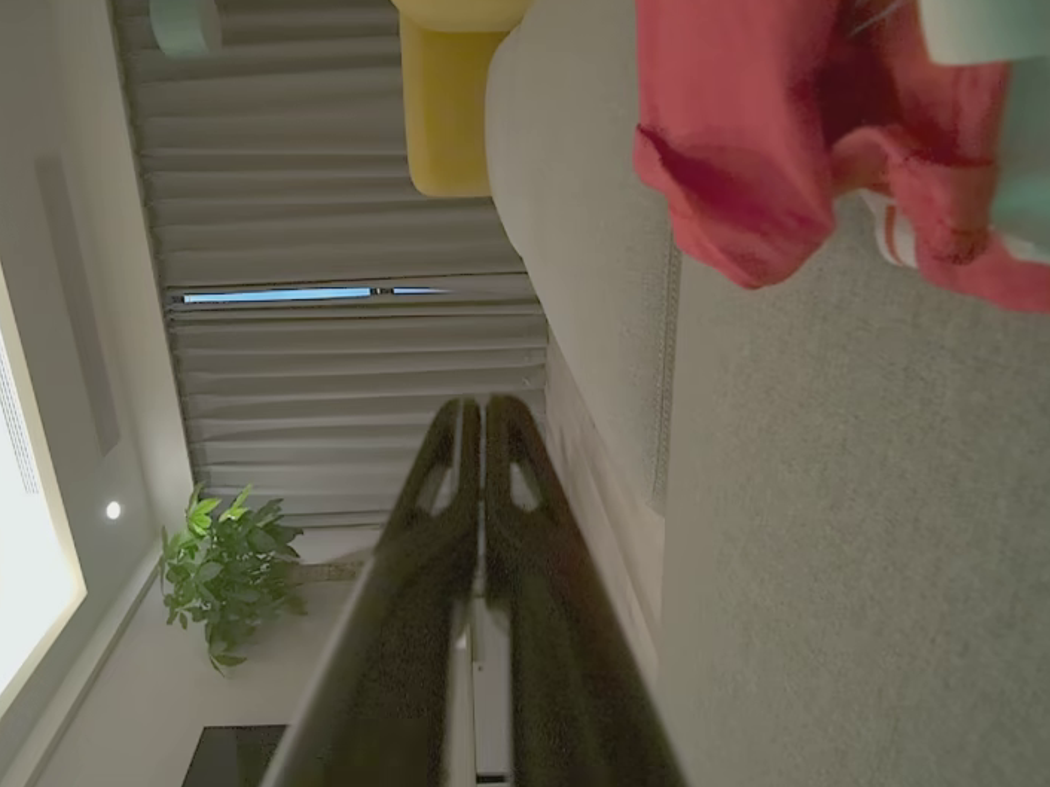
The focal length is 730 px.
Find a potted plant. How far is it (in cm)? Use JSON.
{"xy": [226, 557], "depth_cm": 335.8}
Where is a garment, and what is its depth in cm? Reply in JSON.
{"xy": [802, 106], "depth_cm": 14.0}
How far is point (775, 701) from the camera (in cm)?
26.1
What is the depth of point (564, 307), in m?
0.847
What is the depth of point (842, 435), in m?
0.215
